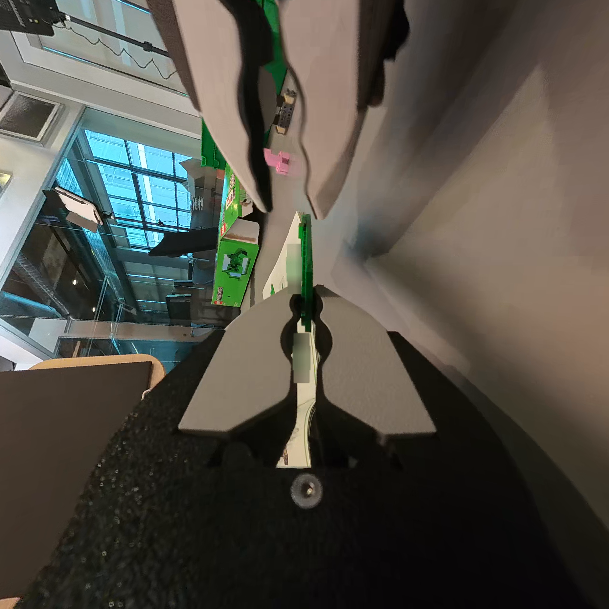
In the comparison between the spot at (165, 9) and the spot at (61, 459), the closer to the camera is the spot at (165, 9).
Measured from the camera, the closer of the spot at (195, 166) and the spot at (350, 226) is the spot at (350, 226).
The depth of the spot at (535, 267) is 3.2 in.
The depth of the spot at (60, 198) is 74.8 in.
The spot at (218, 166) appears at a camera distance of 24.0 in.
